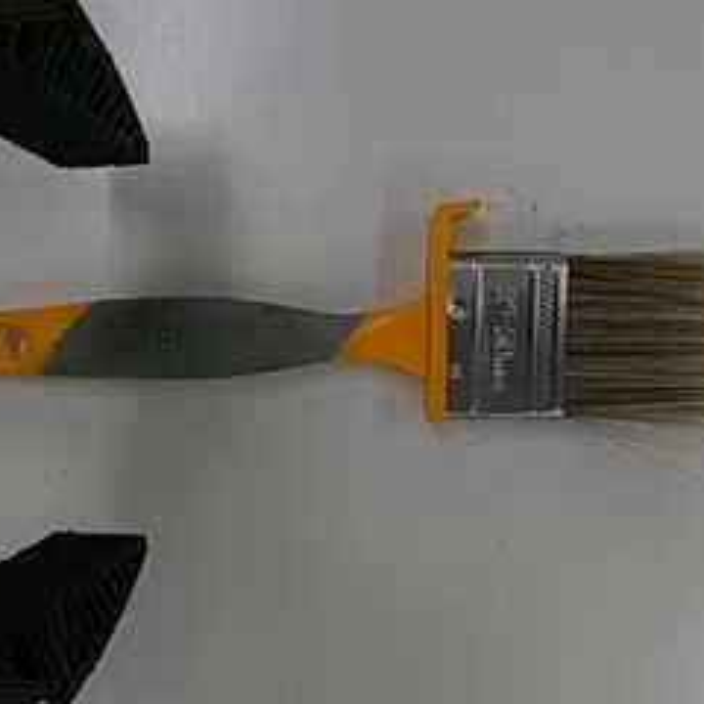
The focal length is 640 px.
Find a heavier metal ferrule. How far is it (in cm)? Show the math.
Location: (506, 286)
Opposite edges: (507, 253), (507, 415)
Size in the image = 415 − 253 = 162 px
True size ≈ 4.7 cm
Depth = focal length × true size / size in the image = 640 × 4.7 / 162 = 18.6 cm
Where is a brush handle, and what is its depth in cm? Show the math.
Location: (130, 338)
Opposite edges: (158, 300), (158, 376)
Size in the image = 376 − 300 = 76 px
True size ≈ 2.2 cm
Depth = focal length × true size / size in the image = 640 × 2.2 / 76 = 18.5 cm
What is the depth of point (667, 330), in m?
0.188
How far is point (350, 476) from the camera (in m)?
0.199
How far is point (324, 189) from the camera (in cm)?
19.3
